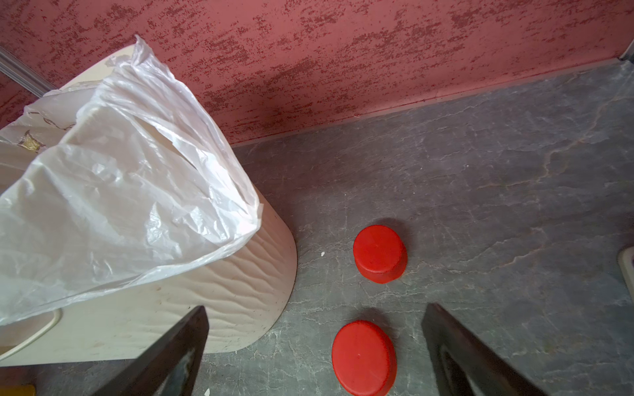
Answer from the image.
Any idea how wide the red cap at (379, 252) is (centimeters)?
It measures about 6.5 cm.
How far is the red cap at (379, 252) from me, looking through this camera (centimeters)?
Its depth is about 29.1 cm.
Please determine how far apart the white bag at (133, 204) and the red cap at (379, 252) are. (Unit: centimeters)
It comes to 25.9 cm.
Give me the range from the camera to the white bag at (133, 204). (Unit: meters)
Maybe 0.129 m.
